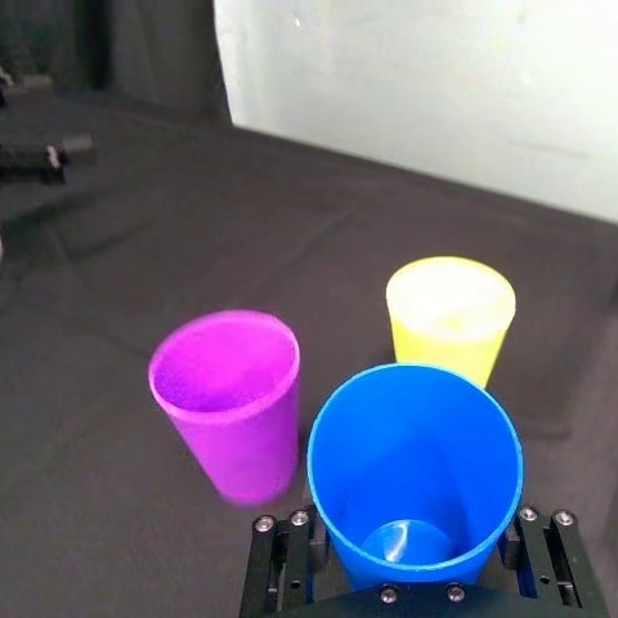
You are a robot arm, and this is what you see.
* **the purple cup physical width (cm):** 6
